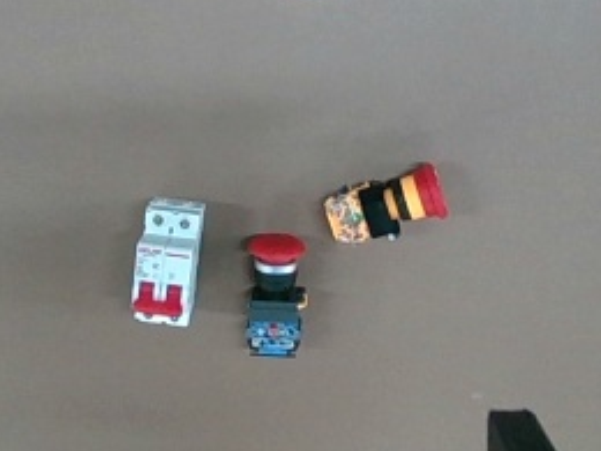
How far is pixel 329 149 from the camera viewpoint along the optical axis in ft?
2.005

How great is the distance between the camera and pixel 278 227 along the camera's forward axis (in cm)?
62.7

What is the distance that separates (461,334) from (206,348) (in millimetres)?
179

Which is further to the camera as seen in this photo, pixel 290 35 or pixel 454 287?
pixel 454 287

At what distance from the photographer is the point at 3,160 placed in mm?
621

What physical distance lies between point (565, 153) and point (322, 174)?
164 mm

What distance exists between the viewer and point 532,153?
607 mm

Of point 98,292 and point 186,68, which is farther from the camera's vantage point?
point 98,292

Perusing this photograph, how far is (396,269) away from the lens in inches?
24.87

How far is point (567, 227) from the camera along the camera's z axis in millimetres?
620

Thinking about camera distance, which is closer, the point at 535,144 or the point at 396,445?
the point at 535,144

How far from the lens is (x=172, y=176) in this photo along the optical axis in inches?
24.41

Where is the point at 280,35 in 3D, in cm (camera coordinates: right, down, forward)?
(-1.3, -12.8, 59.2)

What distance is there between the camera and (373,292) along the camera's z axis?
63.7 centimetres

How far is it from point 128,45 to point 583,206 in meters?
0.329

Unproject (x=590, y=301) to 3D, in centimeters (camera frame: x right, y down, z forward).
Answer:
(20.0, 5.1, 63.3)

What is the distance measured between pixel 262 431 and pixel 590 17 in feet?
1.209

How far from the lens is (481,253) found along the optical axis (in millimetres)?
626

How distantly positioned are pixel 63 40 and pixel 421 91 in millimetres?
246

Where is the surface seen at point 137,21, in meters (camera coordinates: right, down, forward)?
(-0.111, -0.138, 0.593)

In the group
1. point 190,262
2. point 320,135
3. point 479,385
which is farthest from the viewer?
point 479,385

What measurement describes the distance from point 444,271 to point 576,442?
0.157 meters

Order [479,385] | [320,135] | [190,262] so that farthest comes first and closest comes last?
[479,385] → [320,135] → [190,262]
